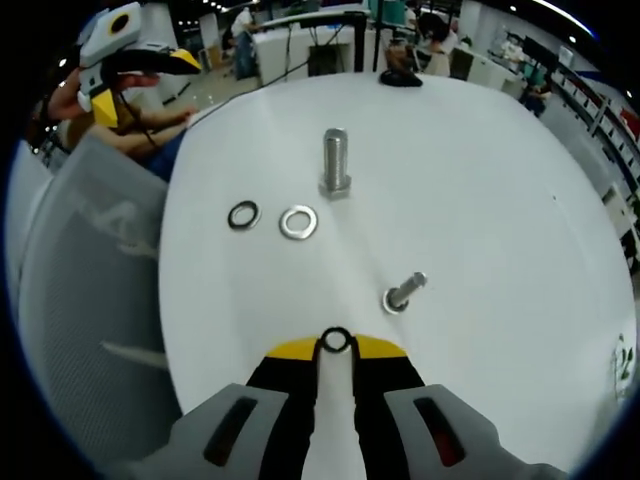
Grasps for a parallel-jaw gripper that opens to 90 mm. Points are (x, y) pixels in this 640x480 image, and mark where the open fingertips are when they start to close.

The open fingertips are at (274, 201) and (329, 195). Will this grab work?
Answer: No

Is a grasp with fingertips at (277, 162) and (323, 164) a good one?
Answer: No

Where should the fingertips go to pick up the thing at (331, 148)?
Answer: [[305, 175], [364, 152]]

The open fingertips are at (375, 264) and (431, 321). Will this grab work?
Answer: Yes

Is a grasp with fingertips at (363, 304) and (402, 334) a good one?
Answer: No

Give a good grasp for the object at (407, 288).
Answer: [[387, 275], [417, 311]]

